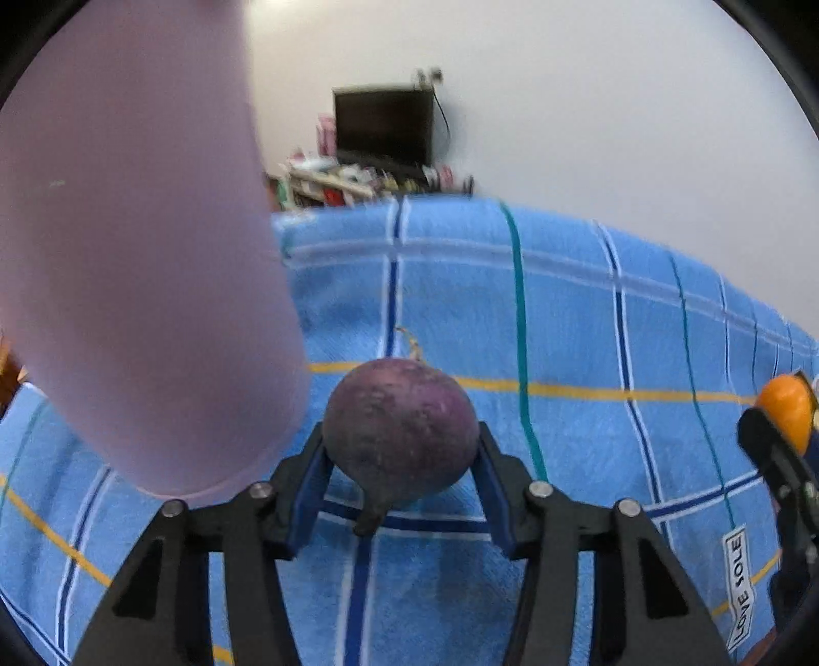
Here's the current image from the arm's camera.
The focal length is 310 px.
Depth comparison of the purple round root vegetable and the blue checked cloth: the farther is the blue checked cloth.
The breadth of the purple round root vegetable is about 4.4 cm.
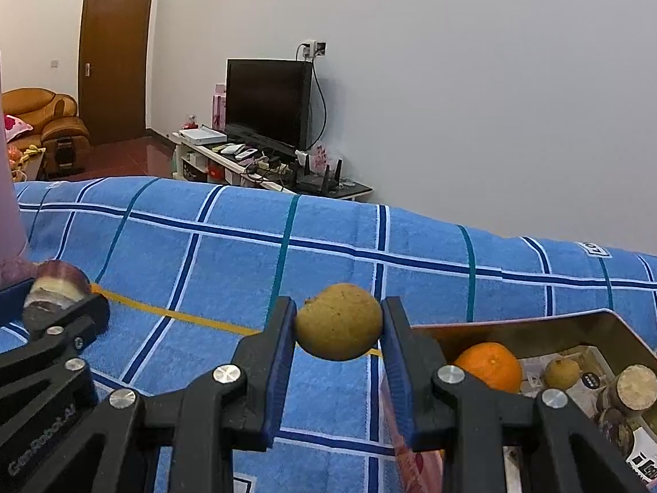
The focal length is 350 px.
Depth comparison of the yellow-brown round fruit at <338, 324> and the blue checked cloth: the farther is the blue checked cloth.
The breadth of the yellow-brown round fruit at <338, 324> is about 2.7 cm.
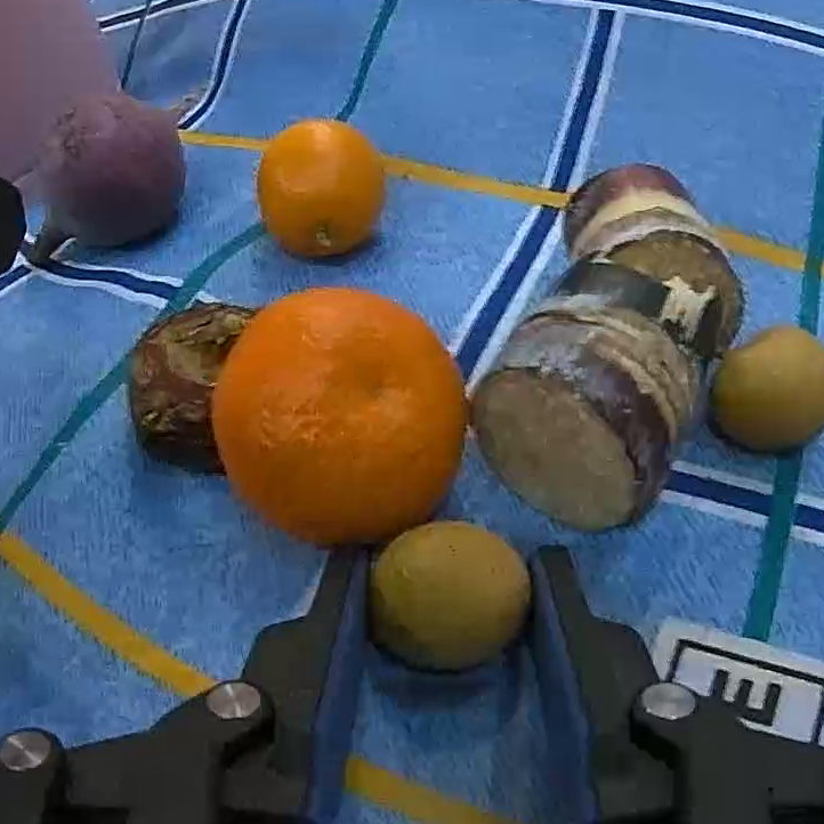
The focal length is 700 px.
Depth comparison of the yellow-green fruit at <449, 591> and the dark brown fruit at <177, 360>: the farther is the dark brown fruit.
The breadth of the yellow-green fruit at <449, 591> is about 2.6 cm.
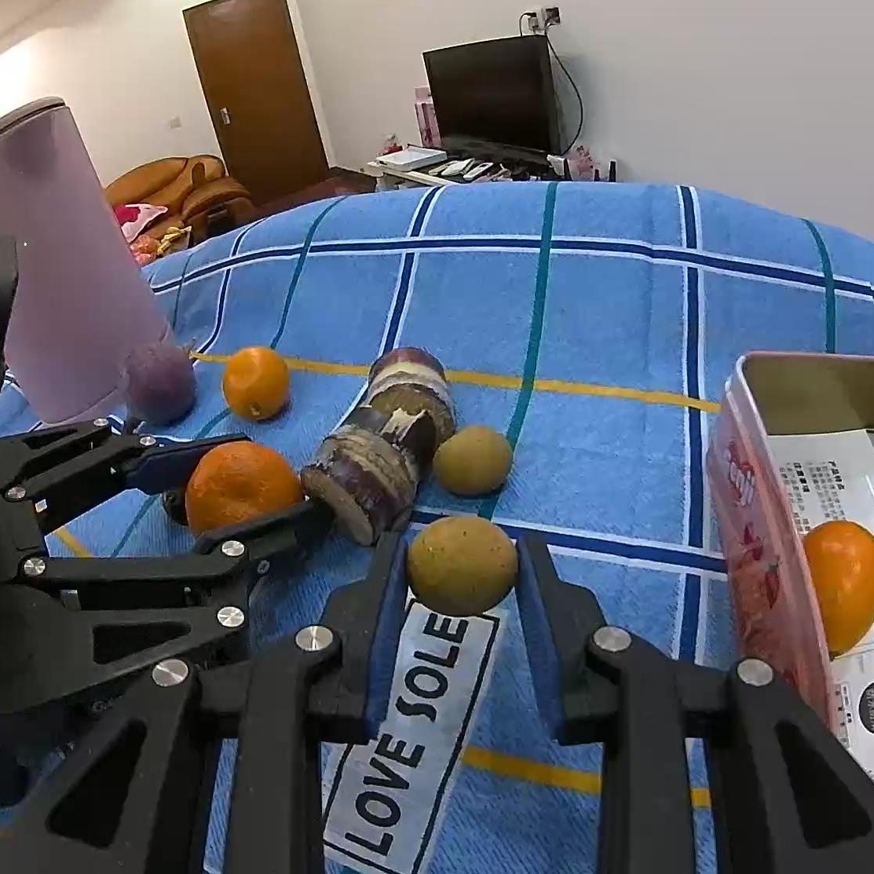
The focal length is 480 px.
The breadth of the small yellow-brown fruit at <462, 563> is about 2.6 cm.
